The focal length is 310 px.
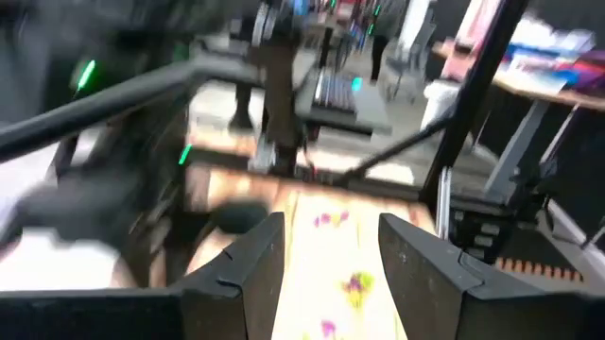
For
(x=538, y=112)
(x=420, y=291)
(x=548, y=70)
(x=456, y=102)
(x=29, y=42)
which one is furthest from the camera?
(x=538, y=112)

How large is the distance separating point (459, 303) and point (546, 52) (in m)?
2.66

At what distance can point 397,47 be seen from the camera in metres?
4.69

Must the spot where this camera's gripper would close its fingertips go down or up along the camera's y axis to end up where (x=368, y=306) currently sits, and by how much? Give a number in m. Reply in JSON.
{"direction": "down", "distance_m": 0.188}

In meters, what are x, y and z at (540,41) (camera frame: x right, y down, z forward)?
(1.626, -0.912, 2.095)

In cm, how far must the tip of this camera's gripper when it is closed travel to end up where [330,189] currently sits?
63.4

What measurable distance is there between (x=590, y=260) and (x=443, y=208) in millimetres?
2204

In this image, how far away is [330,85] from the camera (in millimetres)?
1215

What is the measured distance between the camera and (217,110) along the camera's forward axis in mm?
3186

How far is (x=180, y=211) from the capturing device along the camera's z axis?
239 mm

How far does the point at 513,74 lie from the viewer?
1.94 metres

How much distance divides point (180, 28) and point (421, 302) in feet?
0.70

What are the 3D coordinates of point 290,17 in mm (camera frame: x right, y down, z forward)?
(-19, -204, 399)

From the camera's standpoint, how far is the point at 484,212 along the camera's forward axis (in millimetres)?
733

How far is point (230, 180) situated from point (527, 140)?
2224mm

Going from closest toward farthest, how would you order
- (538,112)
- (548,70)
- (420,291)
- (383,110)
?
(420,291) → (383,110) → (548,70) → (538,112)

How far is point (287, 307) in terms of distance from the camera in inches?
17.67

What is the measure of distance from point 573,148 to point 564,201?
1.389ft

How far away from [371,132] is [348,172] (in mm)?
327

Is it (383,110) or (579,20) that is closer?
(383,110)

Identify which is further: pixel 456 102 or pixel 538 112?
pixel 538 112

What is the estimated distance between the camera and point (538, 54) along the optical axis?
2050 millimetres

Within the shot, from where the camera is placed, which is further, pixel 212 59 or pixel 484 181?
pixel 484 181

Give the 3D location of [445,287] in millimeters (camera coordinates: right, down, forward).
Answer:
(30, 24, 65)

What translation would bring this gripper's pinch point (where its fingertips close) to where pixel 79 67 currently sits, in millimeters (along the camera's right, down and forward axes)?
(-128, -74, 48)

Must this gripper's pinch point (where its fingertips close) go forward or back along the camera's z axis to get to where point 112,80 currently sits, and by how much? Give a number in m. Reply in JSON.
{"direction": "forward", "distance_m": 0.064}

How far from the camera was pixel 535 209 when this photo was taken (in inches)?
28.43
